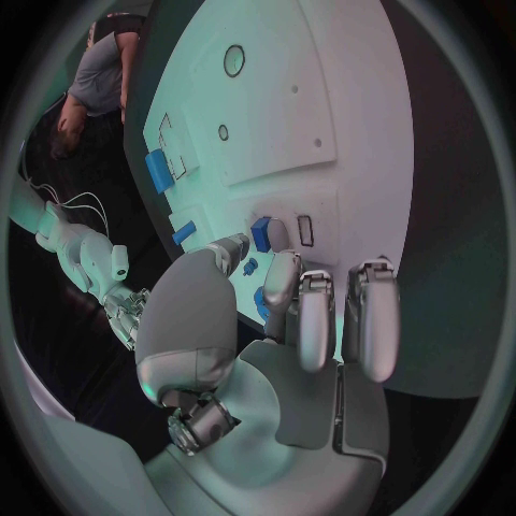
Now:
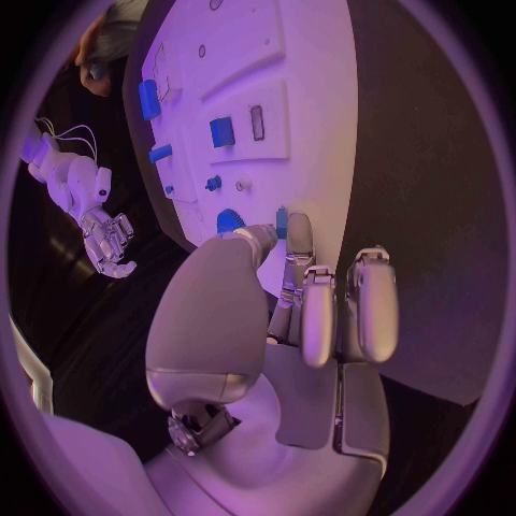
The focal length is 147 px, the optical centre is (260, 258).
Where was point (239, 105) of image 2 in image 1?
[282, 209]
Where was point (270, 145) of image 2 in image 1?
[320, 252]
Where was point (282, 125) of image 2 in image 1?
[333, 238]
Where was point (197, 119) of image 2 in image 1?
[224, 204]
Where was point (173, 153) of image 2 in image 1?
[197, 230]
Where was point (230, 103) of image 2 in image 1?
[271, 203]
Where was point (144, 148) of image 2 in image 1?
[157, 209]
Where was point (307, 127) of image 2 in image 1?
[358, 239]
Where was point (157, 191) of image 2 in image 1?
[175, 250]
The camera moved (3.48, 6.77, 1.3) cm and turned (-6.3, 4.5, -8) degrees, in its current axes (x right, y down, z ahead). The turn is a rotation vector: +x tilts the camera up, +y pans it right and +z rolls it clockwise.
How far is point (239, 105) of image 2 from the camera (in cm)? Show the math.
In image 1: (282, 209)
Lens distortion: too large to triangulate
Depth ≈ 10.6 cm
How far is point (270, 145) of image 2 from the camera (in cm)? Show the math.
In image 1: (320, 252)
Lens distortion: too large to triangulate
Depth ≈ 11.3 cm
